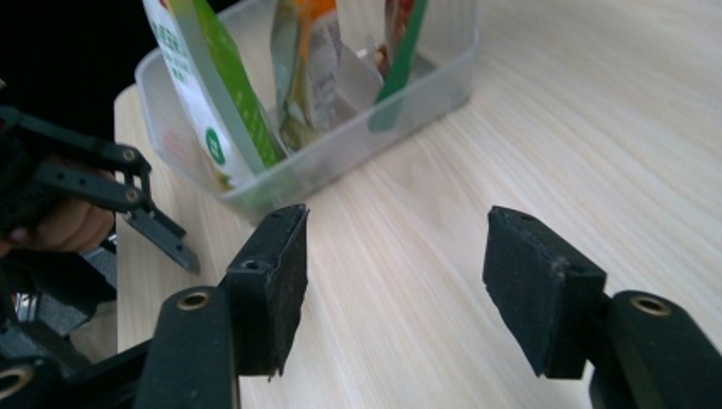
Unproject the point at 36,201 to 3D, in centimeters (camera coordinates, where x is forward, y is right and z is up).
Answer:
(18.6, -16.4, 0.1)

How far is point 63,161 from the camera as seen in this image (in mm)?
190

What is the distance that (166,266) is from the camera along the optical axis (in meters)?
0.29

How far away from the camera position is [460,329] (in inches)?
8.21

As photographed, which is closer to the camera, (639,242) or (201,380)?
(201,380)

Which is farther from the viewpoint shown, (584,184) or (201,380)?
(584,184)

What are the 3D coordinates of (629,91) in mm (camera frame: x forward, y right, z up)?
(269, 197, 83)

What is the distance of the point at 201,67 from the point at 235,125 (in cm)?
3.6

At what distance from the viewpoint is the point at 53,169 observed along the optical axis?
0.18m

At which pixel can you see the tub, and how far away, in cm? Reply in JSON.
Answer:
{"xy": [401, 94], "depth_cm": 25.4}

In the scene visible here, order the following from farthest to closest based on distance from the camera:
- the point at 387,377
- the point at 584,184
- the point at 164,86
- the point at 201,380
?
the point at 164,86, the point at 584,184, the point at 387,377, the point at 201,380

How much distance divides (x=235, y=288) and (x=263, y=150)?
0.622ft

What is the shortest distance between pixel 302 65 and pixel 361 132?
60 mm

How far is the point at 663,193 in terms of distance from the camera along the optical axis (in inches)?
8.70

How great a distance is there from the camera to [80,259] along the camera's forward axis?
49.8 cm

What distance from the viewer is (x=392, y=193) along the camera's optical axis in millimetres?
274

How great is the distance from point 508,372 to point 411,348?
52 mm

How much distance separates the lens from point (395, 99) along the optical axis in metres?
0.25
